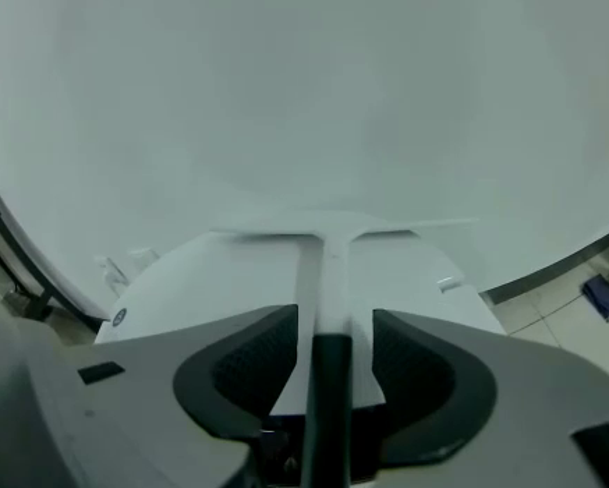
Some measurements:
Compare the spot at pixel [439, 214] with the spot at pixel [397, 119]: which one is closer to the camera? Answer in a sentence.

It looks like the spot at pixel [397, 119] is nearer.

Is the spot at pixel [381, 49] in excess of 90 millimeters from the lens?

Yes.

Ranking the spot at pixel [252, 77] and the spot at pixel [147, 211] by distance from the camera, which comes out farther? Answer in a sentence.

I'd go with the spot at pixel [147, 211].

Tell me how far into the scene the spot at pixel [301, 13] sits, measured from the camera. A rough figure will do. Tell me briefly.

Around 157 millimeters.

Is the spot at pixel [443, 169] less than 400 millimeters away from where the picture was taken?

Yes.

Tell me the distance between the spot at pixel [147, 211] and the spot at pixel [443, 169]. A rough figure will do. Tell me briefly.

~531 millimeters

How long would a straight line from the spot at pixel [301, 13] to the spot at pixel [381, 49] be? A rough figure will do. Tell me briefly.

approx 105 millimeters

